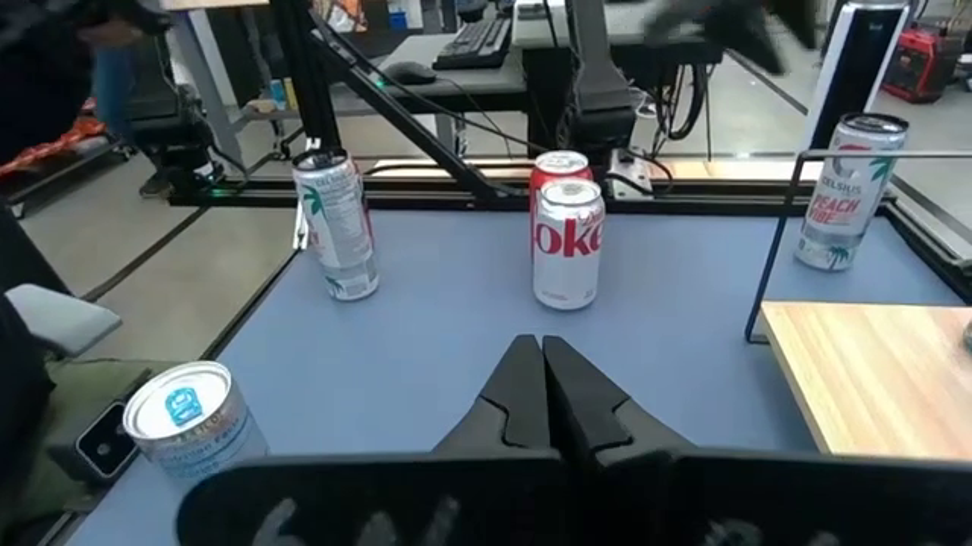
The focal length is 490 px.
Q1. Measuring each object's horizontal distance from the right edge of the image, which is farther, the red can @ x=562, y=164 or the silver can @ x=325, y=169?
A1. the silver can

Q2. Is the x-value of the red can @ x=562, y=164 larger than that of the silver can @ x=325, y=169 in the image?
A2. yes

